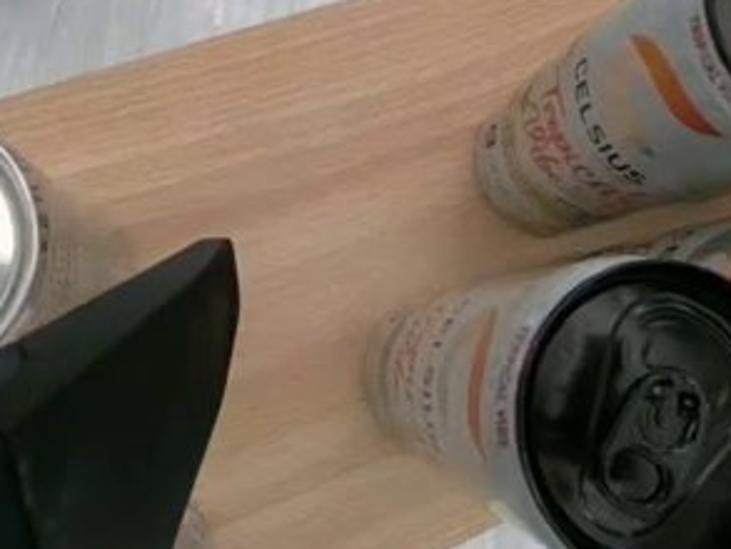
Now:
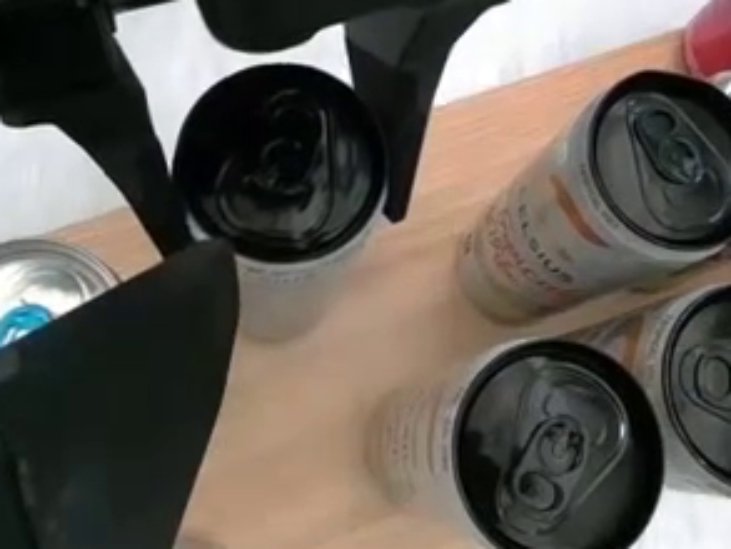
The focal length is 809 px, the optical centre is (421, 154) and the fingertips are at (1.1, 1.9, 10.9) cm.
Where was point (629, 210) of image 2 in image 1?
out of view
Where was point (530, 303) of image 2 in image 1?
[571, 209]
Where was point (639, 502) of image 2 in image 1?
out of view
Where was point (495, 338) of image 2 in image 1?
[527, 252]
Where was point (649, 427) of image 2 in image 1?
out of view
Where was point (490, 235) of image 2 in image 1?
[527, 124]
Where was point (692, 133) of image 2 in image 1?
out of view
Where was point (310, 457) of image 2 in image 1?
[293, 386]
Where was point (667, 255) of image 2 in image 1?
out of view
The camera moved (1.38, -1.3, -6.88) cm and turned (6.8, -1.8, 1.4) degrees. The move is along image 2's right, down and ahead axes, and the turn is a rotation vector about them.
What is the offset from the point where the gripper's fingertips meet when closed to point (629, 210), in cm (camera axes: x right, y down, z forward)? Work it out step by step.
In image 1: out of view, so can't triangulate
Depth by eye: about 23.1 cm
Right of the camera = (x - centre x) * depth / focal length = (629 - 421) * 23.1 / 809 = 5.9 cm
Down from the camera = (y - centre y) * depth / focal length = (210 - 154) * 23.1 / 809 = 1.6 cm
From the fingertips = (right, down, depth) - fingertips = (5.9, 1.6, 23.1) - (1.1, 1.9, 10.9) = (4.8, -0.3, 12.2) cm
Between the fingers? no
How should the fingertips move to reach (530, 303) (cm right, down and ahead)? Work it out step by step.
In image 1: (571, 209)
Lens distortion: small
Corrected for the turn = (571, 209) rotated by (-6.8, 1.8, -1.4) degrees = (602, 303)
Parallax in x = 602 - 530 = 72 px
Pixels from centre = 602 - 421 = 181 px
Depth = (focal length * move right - pixels from centre * move ahead) / parallax = (809 * 1.38 - 181 * (-6.88)) / 72 = (1116.42 - (-1245.28)) / 72 = 2361.7 / 72 = 32.8 cm
Right of the camera = (x - centre x) * depth / focal length = (530 - 421) * 32.8 / 809 = 4.4 cm
Down from the camera = (y - centre y) * depth / focal length = (303 - 154) * 32.8 / 809 = 6.0 cm
From the fingertips = (right, down, depth) - fingertips = (4.4, 6.0, 32.8) - (1.1, 1.9, 10.9) = (3.3, 4.1, 21.9) cm
Between the fingers? no
